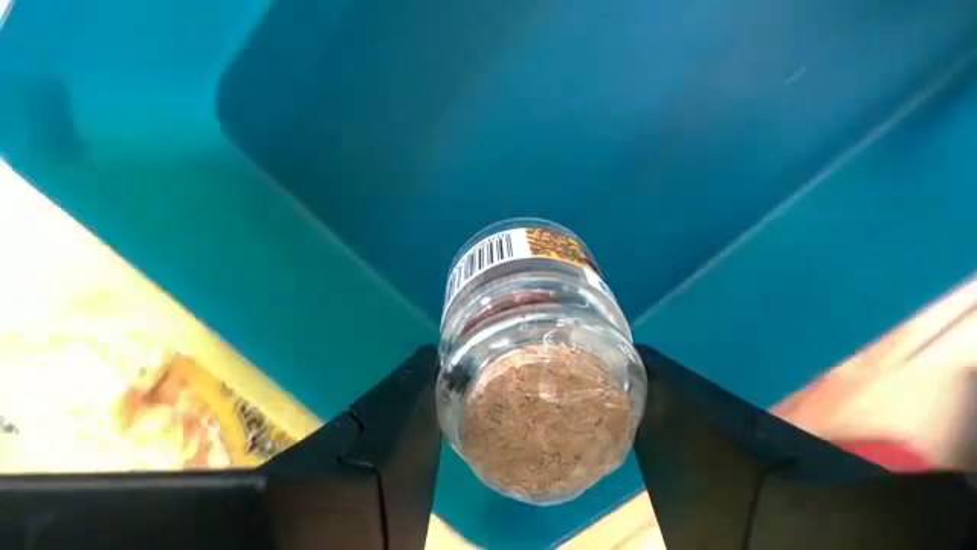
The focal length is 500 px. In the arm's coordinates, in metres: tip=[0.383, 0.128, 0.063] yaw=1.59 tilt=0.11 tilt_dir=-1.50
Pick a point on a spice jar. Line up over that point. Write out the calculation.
Spice jar: at (541, 376)
Going straight down, the gripper lands at: (538, 366)
Gap right in the image ≈ 0.001 m
Gap up in the image ≈ 0.014 m, after correcting for the viewing angle (in raw pixels, the point is below the landing spot)
Image right, in the arm's axes = (cos(yaw), sin(yaw)) = (cos(1.59), sin(1.59)) = (-0.019, 1.000)
Image up, in the arm's axes = (-sin(yaw), cos(yaw)) = (-1.000, -0.019)
Move = gap right × image right + gap up × image up = 0.001 × (-0.019, 1.000) + 0.014 × (-1.000, -0.019) = (-0.014, 0.001) m
Target = tip + move = (0.383, 0.128) + (-0.014, 0.001) = (0.369, 0.129) m
Distance to move = √((-0.014)² + 0.001²) = 0.014 m
Lined up before the move (within 0.02 m)? 0.014 < 0.02, so yes
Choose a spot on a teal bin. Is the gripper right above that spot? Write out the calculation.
Teal bin: at (283, 142)
Going straight down, the gripper lands at: (538, 366)
Gap right in the image ≈ -0.094 m
Gap up in the image ≈ 0.042 m
Image right, in the arm's axes = (cos(yaw), sin(yaw)) = (cos(1.59), sin(1.59)) = (-0.019, 1.000)
Image up, in the arm's axes = (-sin(yaw), cos(yaw)) = (-1.000, -0.019)
Move = gap right × image right + gap up × image up = -0.094 × (-0.019, 1.000) + 0.042 × (-1.000, -0.019) = (-0.040, -0.095) m
Target = tip + move = (0.383, 0.128) + (-0.040, -0.095) = (0.343, 0.033) m
Distance to move = √((-0.040)² + (-0.095)²) = 0.103 m
Lined up (within 0.02 m)? 0.103 ≥ 0.02, so no
